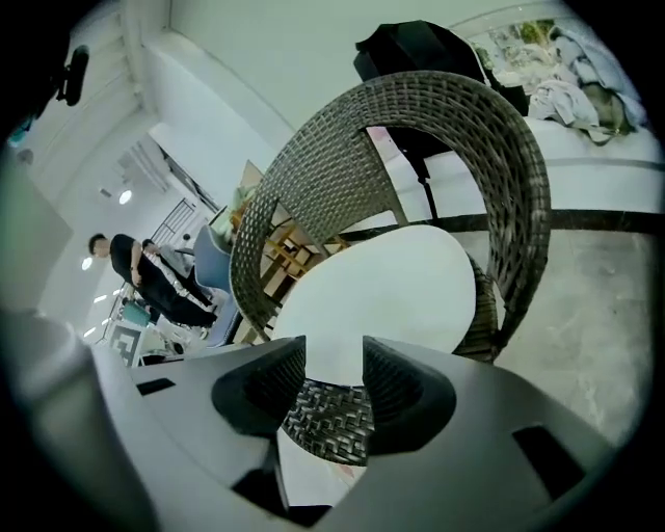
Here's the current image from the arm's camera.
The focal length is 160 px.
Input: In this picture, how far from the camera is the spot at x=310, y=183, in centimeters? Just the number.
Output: 35.5
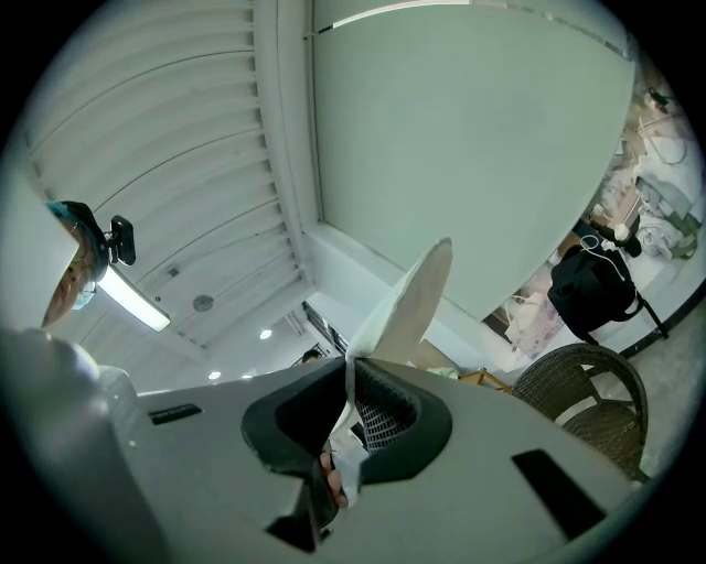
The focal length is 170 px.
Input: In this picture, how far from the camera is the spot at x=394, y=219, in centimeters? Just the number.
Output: 113.4
